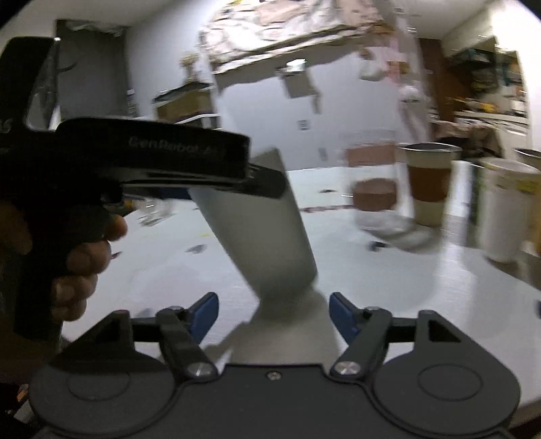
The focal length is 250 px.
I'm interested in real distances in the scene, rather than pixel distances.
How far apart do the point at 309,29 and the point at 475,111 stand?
2.27 meters

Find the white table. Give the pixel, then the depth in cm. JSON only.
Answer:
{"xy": [423, 290], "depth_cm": 19.6}

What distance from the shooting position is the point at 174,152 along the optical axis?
0.09m

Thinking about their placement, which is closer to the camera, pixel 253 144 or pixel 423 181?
pixel 423 181

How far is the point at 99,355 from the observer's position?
53 millimetres

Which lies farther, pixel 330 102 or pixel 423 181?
pixel 330 102

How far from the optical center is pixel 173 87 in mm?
1298

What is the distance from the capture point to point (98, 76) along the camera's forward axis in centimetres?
105.4

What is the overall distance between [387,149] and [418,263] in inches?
5.55

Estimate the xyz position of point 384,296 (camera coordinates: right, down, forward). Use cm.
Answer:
(9.6, 5.4, 20.4)

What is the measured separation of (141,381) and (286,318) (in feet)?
0.55

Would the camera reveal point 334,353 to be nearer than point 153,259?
Yes

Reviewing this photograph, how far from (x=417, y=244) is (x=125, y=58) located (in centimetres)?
203.6

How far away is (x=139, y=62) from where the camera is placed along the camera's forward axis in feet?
4.13

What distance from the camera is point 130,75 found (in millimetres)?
1311

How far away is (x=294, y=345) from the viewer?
17.7 cm

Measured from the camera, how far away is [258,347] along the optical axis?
18.1 centimetres

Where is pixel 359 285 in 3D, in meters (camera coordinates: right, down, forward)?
(0.079, 0.048, 0.226)
